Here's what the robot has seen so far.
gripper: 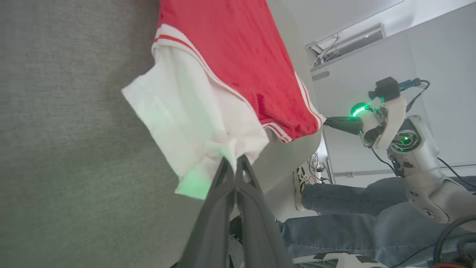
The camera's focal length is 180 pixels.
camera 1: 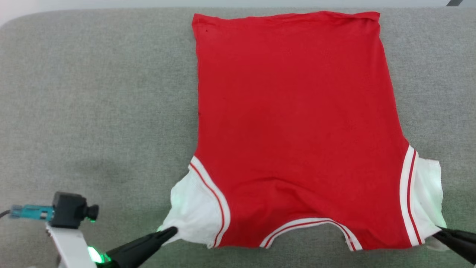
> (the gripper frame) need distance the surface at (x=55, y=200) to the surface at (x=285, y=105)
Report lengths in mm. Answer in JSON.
{"value_mm": 316}
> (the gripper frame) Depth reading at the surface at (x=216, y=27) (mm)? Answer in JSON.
{"value_mm": 235}
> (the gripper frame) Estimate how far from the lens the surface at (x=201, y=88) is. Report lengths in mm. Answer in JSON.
{"value_mm": 137}
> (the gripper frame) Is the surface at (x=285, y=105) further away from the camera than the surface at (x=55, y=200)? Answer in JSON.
{"value": true}
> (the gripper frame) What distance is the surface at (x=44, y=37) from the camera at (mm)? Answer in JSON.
{"value_mm": 122}
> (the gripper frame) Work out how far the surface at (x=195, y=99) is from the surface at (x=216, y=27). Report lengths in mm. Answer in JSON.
{"value_mm": 148}
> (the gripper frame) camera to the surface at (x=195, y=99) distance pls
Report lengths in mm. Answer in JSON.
{"value_mm": 137}
